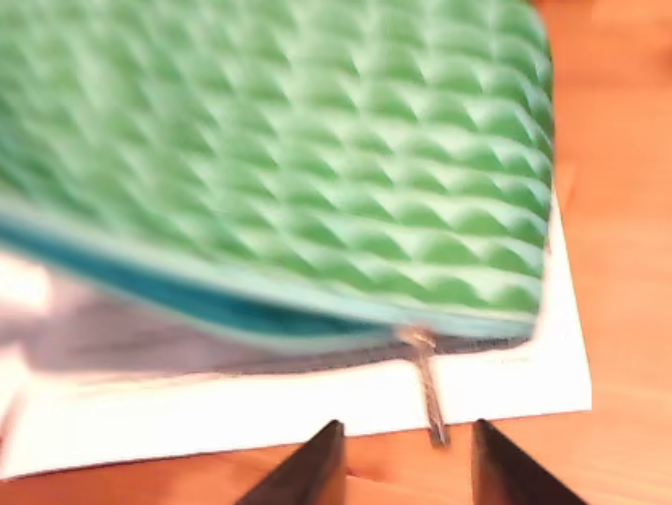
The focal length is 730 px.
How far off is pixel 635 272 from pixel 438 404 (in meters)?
0.079

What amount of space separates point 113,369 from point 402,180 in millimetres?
134

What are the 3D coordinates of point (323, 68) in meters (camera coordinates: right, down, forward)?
(-0.004, -0.063, 0.257)

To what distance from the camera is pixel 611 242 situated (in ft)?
0.806

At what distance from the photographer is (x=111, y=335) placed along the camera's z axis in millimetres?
295

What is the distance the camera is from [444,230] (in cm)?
22.4

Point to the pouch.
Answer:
(259, 142)

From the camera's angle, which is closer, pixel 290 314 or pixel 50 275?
pixel 290 314

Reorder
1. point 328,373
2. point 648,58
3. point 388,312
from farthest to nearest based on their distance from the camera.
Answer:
1. point 648,58
2. point 328,373
3. point 388,312

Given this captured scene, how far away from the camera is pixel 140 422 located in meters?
0.259

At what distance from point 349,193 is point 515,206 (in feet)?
0.173

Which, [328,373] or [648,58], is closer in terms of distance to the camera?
[328,373]

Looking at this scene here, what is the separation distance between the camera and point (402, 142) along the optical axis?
240 mm

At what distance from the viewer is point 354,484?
0.217 meters

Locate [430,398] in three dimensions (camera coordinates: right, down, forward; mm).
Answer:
(30, 46, 228)

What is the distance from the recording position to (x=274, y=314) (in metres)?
0.233

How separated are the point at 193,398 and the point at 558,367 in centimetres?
12.6

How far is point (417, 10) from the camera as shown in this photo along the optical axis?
26.2 centimetres
